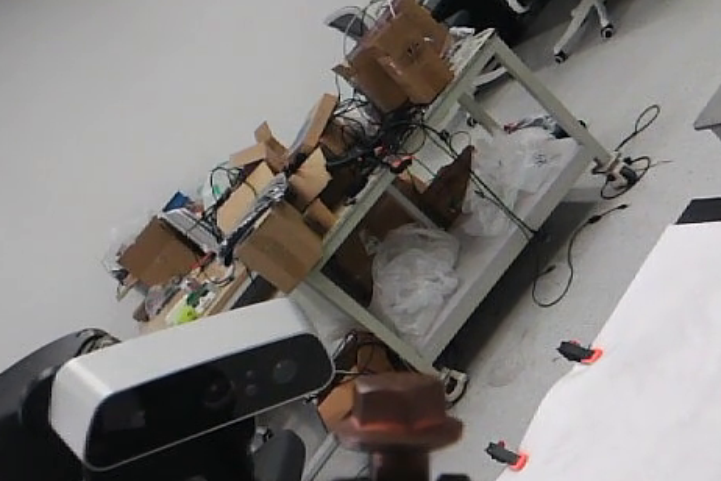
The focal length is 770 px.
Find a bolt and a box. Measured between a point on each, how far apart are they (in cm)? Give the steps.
Bolt: pixel (398, 420), depth ≈ 10.0 cm
Box: pixel (158, 256), depth ≈ 325.9 cm
Difference across the image ≈ 100.7 cm
Depth difference = 325.9 - 10.0 = 315.9 cm
Total distance = √(difference across the image² + depth difference²) = √(100.7² + 315.9²) = 331.6 cm
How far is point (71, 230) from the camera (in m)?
3.656
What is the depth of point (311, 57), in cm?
398.5
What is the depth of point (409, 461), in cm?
10.1
